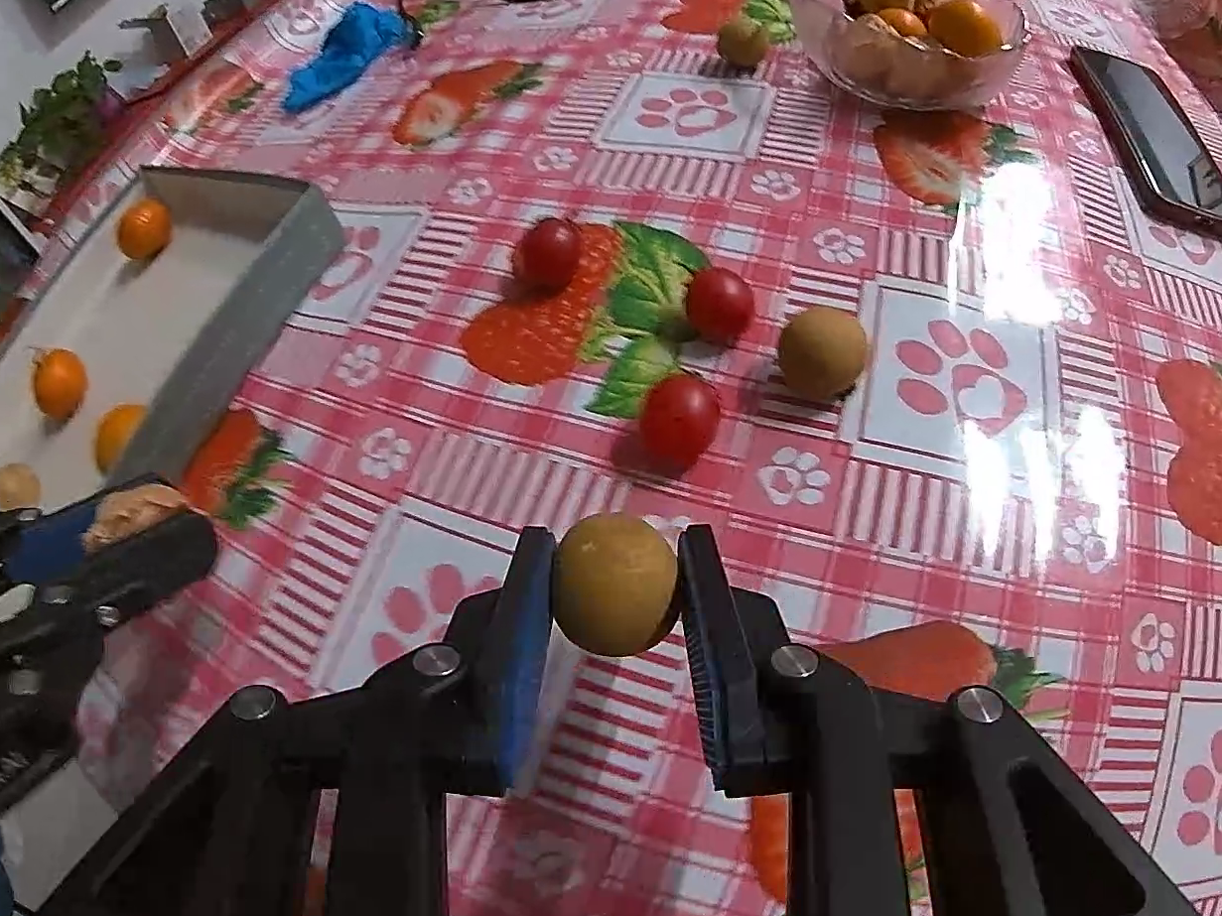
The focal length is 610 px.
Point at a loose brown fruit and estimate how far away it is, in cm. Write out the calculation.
Location: (820, 353)
Edges: (806, 400), (836, 309)
Size in pixels = sqrt((836 - 806)^2 + (400 - 309)^2) = 96 px
Actual size ≈ 2.7 cm
Depth = focal length * actual size / size in pixels = 610 * 2.7 / 96 = 17.2 cm
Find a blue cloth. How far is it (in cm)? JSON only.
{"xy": [343, 53], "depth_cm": 35.8}
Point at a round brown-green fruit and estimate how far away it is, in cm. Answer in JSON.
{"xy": [613, 586], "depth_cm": 9.9}
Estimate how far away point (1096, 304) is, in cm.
17.7
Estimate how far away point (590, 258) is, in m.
0.22
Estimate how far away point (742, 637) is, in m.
0.08
